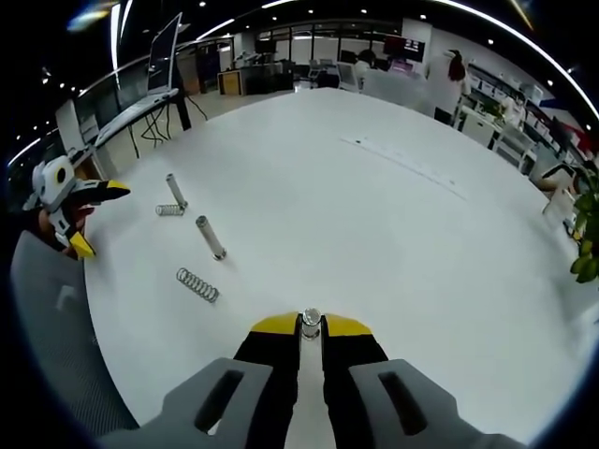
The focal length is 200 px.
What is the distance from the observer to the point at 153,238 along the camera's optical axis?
0.713ft

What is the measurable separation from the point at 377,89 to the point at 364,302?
115.5cm

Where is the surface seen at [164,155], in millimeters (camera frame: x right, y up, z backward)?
(-365, 185, -383)

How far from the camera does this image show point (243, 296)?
177 mm

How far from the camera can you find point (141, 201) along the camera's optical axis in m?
0.271

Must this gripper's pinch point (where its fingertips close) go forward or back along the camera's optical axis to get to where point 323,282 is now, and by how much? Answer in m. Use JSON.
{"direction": "forward", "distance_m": 0.064}

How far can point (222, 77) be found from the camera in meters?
3.698

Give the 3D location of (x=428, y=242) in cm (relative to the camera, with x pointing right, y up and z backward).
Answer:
(15.6, -1.9, -22.2)

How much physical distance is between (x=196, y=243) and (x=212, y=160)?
205mm

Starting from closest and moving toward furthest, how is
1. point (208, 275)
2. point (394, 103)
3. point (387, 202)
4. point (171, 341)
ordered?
1. point (171, 341)
2. point (208, 275)
3. point (387, 202)
4. point (394, 103)

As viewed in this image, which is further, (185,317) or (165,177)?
(165,177)

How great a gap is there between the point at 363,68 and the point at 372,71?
1.331 metres

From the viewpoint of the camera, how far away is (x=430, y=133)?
19.96 inches

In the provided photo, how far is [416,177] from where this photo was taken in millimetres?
318

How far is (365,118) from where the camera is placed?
520mm

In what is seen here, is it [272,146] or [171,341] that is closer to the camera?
[171,341]

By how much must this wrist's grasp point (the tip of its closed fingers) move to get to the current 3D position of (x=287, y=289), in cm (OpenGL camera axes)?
(-2.3, 0.3, -5.9)

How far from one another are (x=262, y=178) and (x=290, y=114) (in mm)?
341

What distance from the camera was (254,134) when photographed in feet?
1.374

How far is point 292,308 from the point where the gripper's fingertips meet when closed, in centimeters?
5.1

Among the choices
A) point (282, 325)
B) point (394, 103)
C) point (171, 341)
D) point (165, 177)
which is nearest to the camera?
point (282, 325)

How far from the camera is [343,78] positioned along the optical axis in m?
1.978

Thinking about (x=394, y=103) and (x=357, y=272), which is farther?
(x=394, y=103)

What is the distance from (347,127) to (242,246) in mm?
406

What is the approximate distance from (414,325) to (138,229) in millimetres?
389

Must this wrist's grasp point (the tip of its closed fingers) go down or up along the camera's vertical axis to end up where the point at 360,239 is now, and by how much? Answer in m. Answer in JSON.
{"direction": "up", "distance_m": 0.048}

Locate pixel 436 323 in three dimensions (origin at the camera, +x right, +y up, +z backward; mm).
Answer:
(133, -98, -154)
